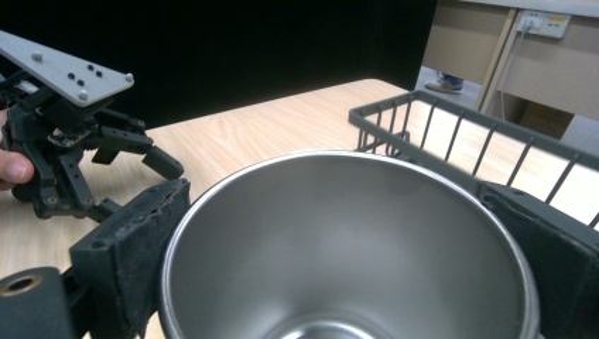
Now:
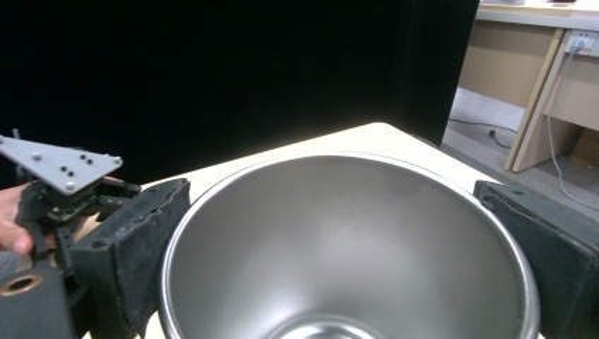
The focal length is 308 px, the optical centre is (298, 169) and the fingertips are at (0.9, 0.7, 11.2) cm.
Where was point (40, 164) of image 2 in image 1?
[42, 66]
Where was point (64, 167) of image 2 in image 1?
[71, 74]
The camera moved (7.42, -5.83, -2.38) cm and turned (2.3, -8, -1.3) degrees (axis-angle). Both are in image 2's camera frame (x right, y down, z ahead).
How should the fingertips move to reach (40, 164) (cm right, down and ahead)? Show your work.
In image 1: (42, 66)
Lens distortion: small
With the camera's turn undone = (42, 66) rotated by (-2.3, 8, 1.3) degrees = (112, 84)
Shift in y = 84 - 164 = -80 px
Pixels from centre = 84 - 169 = -85 px
Depth = (focal length * move down - pixels from centre * move ahead) / shift = (308 * (-5.83) - (-85) * (-2.38)) / (-80) = (-1795.64 - 202.3) / (-80) = -1997.94 / (-80) = 25.0 cm
Right of the camera: about -21.2 cm
Down from the camera: about -0.4 cm
Offset = (right, down, depth) - fingertips = (-21.2, -0.4, 25.0) - (0.9, 0.7, 11.2) = (-22.1, -1.1, 13.8) cm
Between the fingers? no
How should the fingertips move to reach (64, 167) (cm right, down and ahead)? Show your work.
In image 1: (71, 74)
Lens distortion: small
With the camera's turn undone = (71, 74) rotated by (-2.3, 8, 1.3) degrees = (135, 91)
Shift in y = 91 - 167 = -76 px
Pixels from centre = 91 - 169 = -78 px
Depth = (focal length * move down - pixels from centre * move ahead) / shift = (308 * (-5.83) - (-78) * (-2.38)) / (-76) = (-1795.64 - 185.64) / (-76) = -1981.28 / (-76) = 26.1 cm
Right of the camera: about -20.1 cm
Down from the camera: about -0.2 cm
Offset = (right, down, depth) - fingertips = (-20.1, -0.2, 26.1) - (0.9, 0.7, 11.2) = (-21.0, -0.9, 14.9) cm
Between the fingers? no
